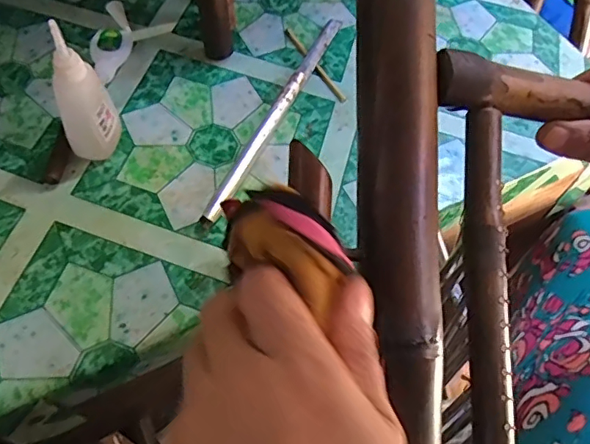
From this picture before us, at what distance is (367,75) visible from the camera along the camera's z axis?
0.817 feet

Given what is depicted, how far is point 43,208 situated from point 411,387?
278 mm

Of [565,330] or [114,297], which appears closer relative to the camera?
[114,297]

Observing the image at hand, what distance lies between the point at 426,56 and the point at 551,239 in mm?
373

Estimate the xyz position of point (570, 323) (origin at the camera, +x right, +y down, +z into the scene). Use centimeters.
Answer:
(23.6, 8.7, 45.1)

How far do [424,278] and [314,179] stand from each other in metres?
0.066

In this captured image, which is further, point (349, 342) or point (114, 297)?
point (114, 297)

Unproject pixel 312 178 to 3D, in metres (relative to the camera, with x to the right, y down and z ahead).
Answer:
(0.008, -0.019, 0.229)

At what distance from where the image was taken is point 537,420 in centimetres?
41.3

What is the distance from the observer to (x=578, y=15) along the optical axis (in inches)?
26.94

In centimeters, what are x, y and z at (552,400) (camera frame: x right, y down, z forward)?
(20.3, 14.1, 41.4)

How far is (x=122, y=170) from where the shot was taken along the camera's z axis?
38.8 cm

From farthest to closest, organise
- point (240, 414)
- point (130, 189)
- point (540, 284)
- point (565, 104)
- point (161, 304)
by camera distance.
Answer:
point (540, 284)
point (130, 189)
point (161, 304)
point (565, 104)
point (240, 414)

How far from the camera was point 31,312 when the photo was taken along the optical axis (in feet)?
1.071

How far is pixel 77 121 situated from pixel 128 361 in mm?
165

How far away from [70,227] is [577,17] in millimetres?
674

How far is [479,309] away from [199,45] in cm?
33.2

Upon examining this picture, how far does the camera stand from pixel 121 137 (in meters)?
0.404

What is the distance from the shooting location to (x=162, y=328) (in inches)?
12.89

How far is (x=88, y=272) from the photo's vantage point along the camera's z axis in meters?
0.342

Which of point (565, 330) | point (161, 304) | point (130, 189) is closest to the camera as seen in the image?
point (161, 304)

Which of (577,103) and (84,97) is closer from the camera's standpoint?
(577,103)

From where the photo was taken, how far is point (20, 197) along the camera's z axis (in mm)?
370
